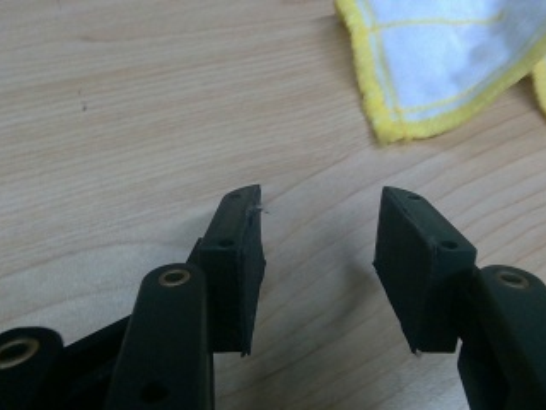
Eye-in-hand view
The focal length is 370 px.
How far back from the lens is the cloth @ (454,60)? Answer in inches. 5.6 inches.
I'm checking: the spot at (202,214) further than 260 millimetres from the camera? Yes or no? no
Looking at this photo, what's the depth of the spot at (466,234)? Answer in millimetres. Somewhere near 119 millimetres.
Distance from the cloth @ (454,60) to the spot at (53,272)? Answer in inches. That's roughly 6.3 inches.
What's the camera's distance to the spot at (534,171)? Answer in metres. Looks like 0.132 metres.
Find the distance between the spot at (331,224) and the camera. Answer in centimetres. The camera is 12.0 centimetres from the spot at (331,224).
